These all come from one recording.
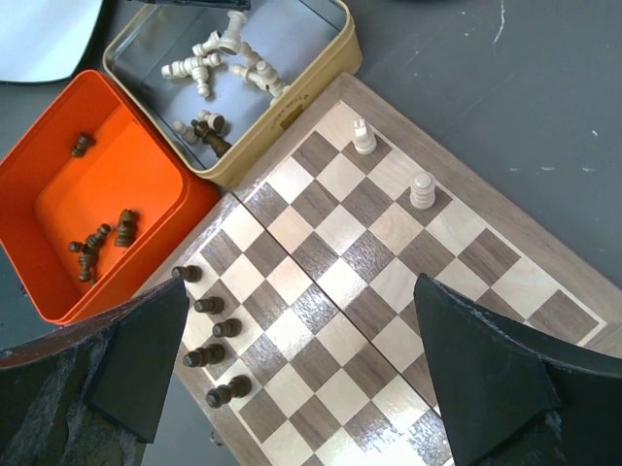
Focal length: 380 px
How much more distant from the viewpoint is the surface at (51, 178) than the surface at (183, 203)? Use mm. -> 110
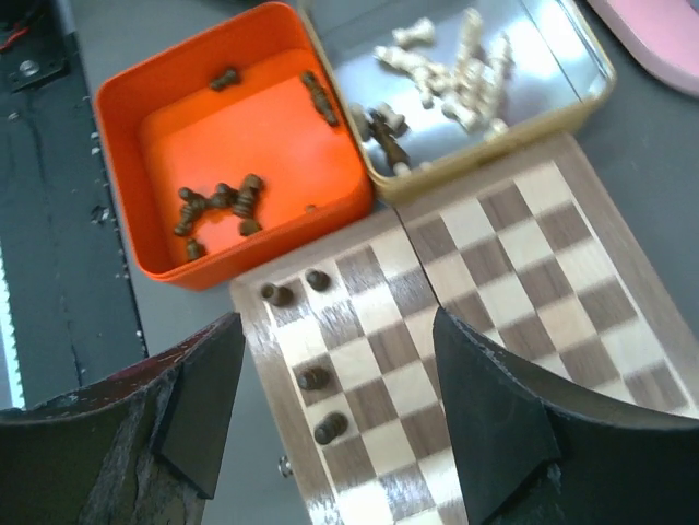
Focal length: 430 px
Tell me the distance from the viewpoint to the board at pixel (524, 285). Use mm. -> 302
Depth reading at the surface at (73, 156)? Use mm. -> 410
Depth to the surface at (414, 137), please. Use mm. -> 358
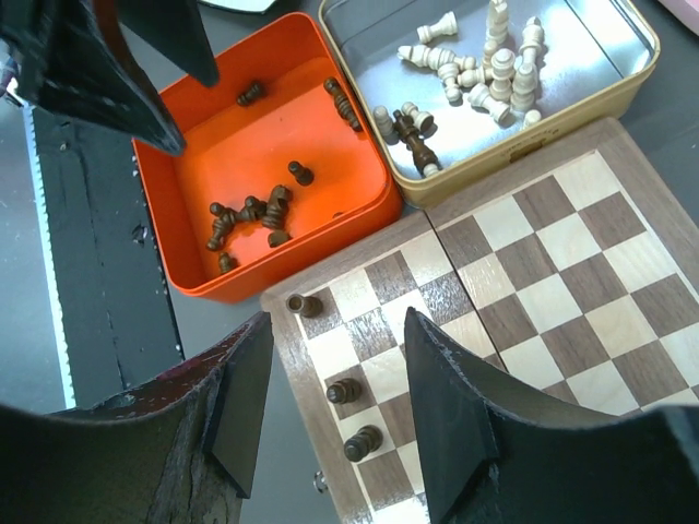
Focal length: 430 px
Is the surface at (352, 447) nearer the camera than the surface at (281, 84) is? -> Yes.
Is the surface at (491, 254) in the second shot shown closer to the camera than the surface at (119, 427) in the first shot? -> No.
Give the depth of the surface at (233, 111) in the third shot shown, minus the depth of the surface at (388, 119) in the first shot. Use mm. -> 103
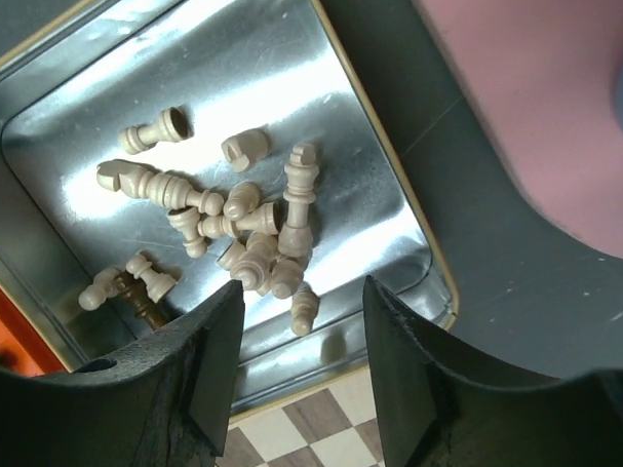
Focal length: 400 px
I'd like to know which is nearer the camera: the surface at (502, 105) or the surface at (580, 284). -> surface at (502, 105)
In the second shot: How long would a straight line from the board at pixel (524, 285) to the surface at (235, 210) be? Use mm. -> 233
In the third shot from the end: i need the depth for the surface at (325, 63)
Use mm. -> 327
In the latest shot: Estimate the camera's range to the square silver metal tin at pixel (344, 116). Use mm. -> 196
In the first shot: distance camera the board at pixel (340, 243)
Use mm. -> 300
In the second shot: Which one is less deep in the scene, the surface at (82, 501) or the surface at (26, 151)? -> surface at (82, 501)
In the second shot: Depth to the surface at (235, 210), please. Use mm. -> 357
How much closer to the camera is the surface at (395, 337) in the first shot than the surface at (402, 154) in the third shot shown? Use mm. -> 70
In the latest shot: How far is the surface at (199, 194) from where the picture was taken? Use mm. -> 204
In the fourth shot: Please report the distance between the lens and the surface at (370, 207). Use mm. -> 209
